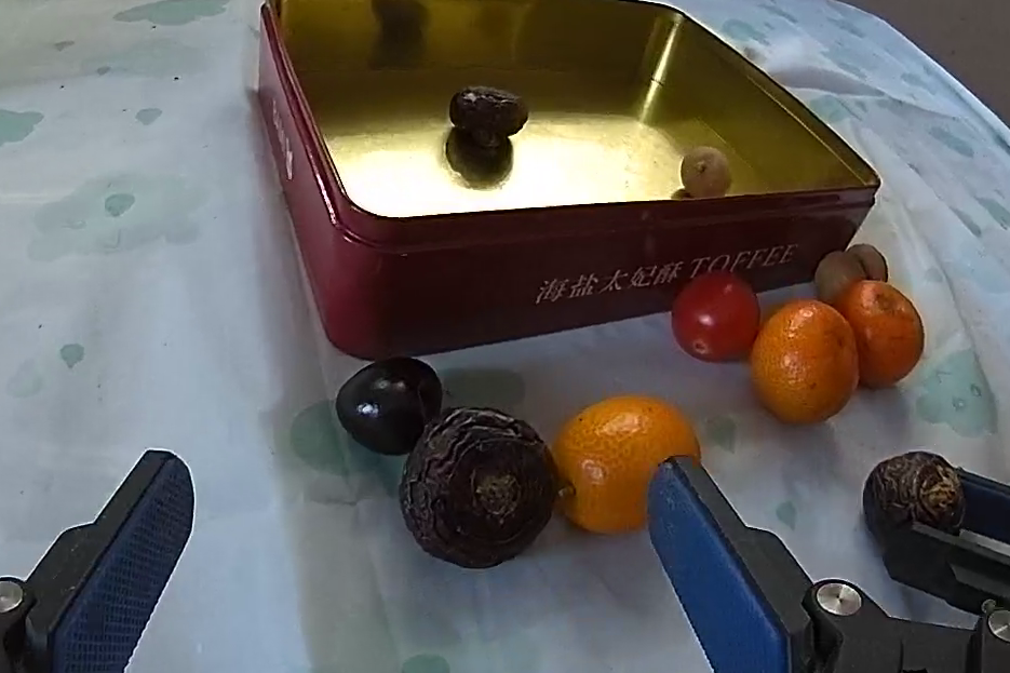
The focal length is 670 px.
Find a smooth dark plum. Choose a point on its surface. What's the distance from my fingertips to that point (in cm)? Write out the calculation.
Where the fingertips would meet: at (418, 451), depth ≈ 13.1 cm
Smooth dark plum: at (386, 402), depth ≈ 16.1 cm
Forward = object depth - fingertip depth = 16.1 - 13.1 = 3.0 cm
Right of the fingertips ≈ -0.8 cm
Down from the fingertips ≈ -0.4 cm
Total distance = √(forward² + right² + down²) = √(3.0² + (-0.8)² + (-0.4)²) = 3.1 cm
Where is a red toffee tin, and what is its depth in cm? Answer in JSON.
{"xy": [469, 292], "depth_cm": 18.6}
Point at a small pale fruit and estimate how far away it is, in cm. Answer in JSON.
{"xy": [704, 171], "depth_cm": 27.2}
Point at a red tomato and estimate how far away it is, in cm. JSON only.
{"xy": [716, 315], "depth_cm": 20.1}
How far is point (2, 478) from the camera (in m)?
0.144
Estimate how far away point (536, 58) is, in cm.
34.9
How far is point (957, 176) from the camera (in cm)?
39.8
